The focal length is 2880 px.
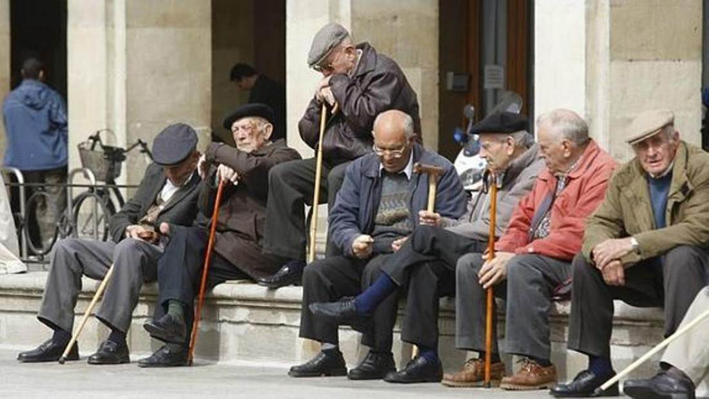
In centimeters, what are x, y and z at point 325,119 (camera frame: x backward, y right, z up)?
(-1678, -17, 47)

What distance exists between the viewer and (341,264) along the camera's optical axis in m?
15.8

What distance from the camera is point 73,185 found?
19734 millimetres

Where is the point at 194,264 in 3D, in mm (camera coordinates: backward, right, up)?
(-16875, -936, -382)

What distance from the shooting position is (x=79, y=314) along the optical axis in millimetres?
17938

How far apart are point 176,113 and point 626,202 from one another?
29.1 feet

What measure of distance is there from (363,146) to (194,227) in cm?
125

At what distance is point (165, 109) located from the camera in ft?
75.0

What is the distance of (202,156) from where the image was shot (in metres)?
17.3

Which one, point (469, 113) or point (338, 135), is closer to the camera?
point (338, 135)

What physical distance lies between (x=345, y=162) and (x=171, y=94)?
6359 millimetres

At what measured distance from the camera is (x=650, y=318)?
48.6 ft

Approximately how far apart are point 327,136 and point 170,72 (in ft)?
20.4

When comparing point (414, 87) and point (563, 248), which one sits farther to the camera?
point (414, 87)

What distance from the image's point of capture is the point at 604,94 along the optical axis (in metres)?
17.6

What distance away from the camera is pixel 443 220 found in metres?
15.6

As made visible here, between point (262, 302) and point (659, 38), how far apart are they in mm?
2914

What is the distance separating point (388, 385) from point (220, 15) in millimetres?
11783

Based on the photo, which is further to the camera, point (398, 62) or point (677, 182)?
point (398, 62)

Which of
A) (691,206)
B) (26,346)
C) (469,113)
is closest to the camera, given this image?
(691,206)

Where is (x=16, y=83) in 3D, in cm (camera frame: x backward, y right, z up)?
(-2662, -313, 107)

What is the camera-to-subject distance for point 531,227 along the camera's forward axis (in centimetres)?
1513

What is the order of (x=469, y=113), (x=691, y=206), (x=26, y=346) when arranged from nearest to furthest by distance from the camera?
1. (x=691, y=206)
2. (x=26, y=346)
3. (x=469, y=113)
